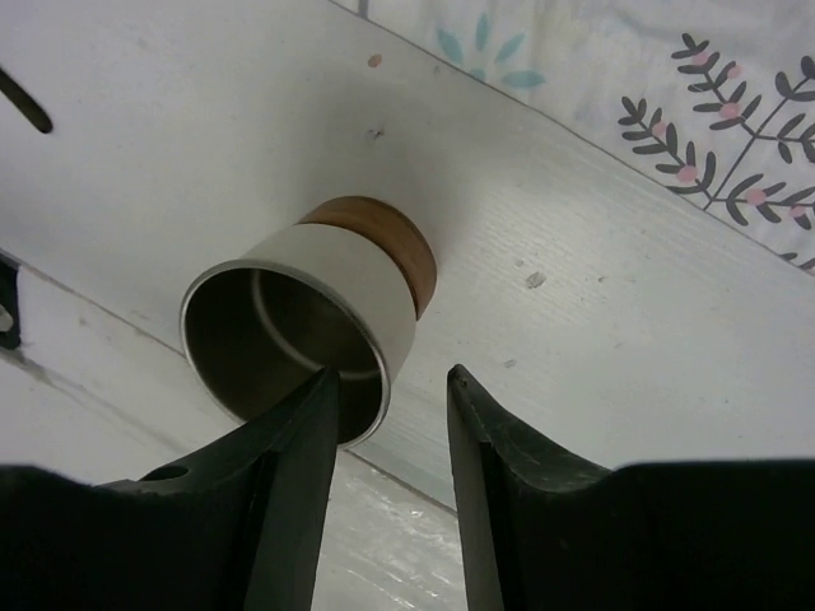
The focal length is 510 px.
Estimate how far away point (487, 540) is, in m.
0.089
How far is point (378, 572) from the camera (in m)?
0.359
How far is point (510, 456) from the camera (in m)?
0.080
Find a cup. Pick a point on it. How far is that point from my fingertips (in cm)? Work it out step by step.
Where the fingertips would meet: pixel (392, 374), depth: about 14.9 cm
Cup: pixel (333, 292), depth: about 14.9 cm
Ahead = object depth - fingertip depth = 14.9 - 14.9 = 0.0 cm
Right of the fingertips: about -1.8 cm
Down from the fingertips: about -2.4 cm
Total distance = sqrt(ahead^2 + right^2 + down^2) = sqrt(0.0^2 + (-1.8)^2 + (-2.4)^2) = 3.0 cm
